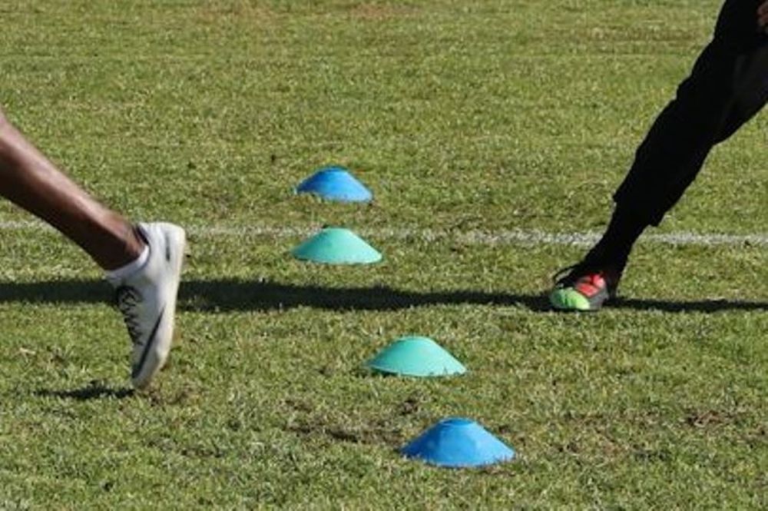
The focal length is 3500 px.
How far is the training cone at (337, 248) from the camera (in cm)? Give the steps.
Endpoints: (292, 253), (381, 253)
Real size ≈ 32.6 cm
Apparent size = 381 - 292 = 89 px
Depth = focal length * real size / apparent size = 3500 * 32.6 / 89 = 1282.0 cm
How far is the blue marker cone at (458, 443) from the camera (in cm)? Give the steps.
Endpoints: (402, 451), (514, 451)
Real size ≈ 28.3 cm
Apparent size = 514 - 402 = 112 px
Depth = focal length * real size / apparent size = 3500 * 28.3 / 112 = 884.4 cm
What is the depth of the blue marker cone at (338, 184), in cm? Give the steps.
Endpoints: (297, 185), (372, 194)
Real size ≈ 32.1 cm
Apparent size = sqrt((372 - 297)^2 + (194 - 185)^2) = 76 px
Depth = focal length * real size / apparent size = 3500 * 32.1 / 76 = 1478.3 cm
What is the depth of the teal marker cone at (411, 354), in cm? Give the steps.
Endpoints: (367, 362), (466, 369)
Real size ≈ 29.0 cm
Apparent size = sqrt((466 - 367)^2 + (369 - 362)^2) = 99 px
Depth = focal length * real size / apparent size = 3500 * 29.0 / 99 = 1025.3 cm
